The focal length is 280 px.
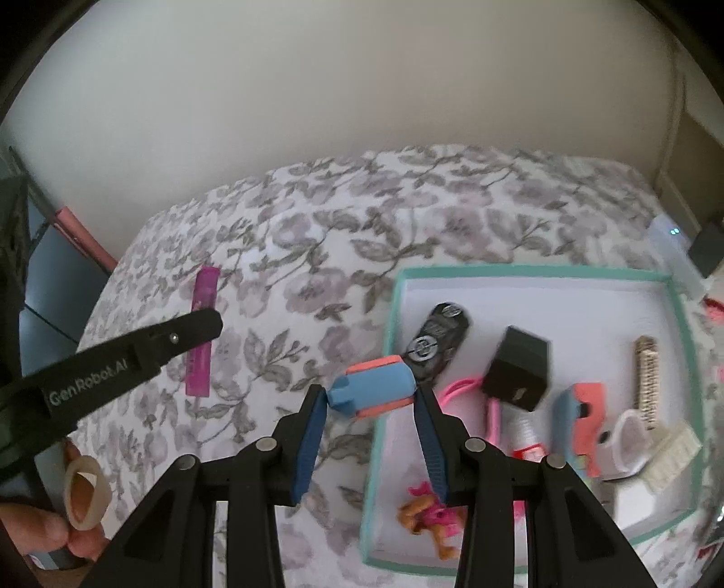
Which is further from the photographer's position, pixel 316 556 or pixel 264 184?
pixel 264 184

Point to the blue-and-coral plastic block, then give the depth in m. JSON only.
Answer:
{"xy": [372, 387], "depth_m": 0.114}

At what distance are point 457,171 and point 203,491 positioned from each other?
0.40 meters

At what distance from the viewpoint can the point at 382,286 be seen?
26.5cm

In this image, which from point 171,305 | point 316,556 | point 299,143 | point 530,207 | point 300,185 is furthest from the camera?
point 299,143

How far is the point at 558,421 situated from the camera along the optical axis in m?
0.15

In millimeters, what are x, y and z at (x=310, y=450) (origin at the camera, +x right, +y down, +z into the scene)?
(-19, 45, 86)

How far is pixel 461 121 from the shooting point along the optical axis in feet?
1.16

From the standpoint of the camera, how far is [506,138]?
350 millimetres

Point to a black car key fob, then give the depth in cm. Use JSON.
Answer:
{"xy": [437, 345], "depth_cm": 19.1}

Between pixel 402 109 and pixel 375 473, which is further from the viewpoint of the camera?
pixel 402 109

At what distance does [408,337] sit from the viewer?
231 mm

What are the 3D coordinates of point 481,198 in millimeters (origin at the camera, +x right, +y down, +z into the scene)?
(136, -142, 289)

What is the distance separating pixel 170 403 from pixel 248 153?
0.50 m

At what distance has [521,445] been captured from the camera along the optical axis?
0.15 meters

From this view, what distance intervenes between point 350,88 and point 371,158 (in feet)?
0.46

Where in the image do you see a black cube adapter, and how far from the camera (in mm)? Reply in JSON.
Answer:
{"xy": [518, 369], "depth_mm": 147}

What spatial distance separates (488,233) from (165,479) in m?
0.31

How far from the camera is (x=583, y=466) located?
0.12 metres

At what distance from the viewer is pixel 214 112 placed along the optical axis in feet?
1.30
